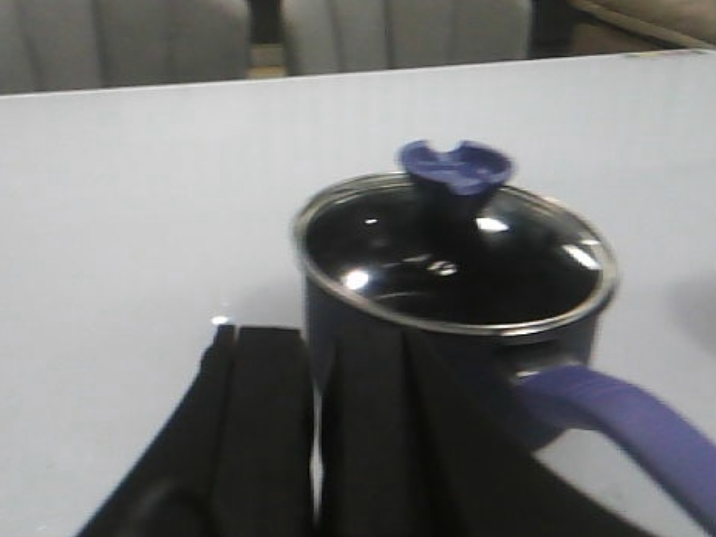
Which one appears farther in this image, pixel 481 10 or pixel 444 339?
pixel 481 10

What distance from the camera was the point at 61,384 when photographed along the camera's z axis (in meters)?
0.44

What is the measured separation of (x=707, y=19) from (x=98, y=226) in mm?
1471

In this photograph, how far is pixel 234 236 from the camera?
592 millimetres

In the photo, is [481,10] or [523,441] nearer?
[523,441]

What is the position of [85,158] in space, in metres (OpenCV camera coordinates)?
(-0.259, -0.104, 0.705)

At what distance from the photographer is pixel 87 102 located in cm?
83.1

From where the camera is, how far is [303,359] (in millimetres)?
105

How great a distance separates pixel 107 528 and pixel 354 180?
41.5 centimetres

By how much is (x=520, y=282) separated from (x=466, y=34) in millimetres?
1130

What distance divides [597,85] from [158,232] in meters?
0.62

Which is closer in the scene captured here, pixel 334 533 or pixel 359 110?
pixel 334 533

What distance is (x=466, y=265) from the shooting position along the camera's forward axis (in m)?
0.39

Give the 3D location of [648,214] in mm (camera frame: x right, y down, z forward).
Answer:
(245, -47, 656)

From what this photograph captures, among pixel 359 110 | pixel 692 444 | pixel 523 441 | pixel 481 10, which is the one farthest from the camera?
pixel 481 10

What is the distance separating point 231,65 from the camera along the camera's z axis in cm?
127.7

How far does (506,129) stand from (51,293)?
507mm

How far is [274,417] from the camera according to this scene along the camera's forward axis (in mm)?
93

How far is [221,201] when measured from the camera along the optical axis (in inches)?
25.23

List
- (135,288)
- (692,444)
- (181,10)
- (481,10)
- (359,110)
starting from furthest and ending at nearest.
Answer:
(481,10), (181,10), (359,110), (135,288), (692,444)

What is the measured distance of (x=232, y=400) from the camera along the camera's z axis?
9.5cm

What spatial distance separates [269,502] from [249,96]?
2.734ft

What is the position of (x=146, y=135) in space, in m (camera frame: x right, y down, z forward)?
(-0.217, -0.136, 0.760)
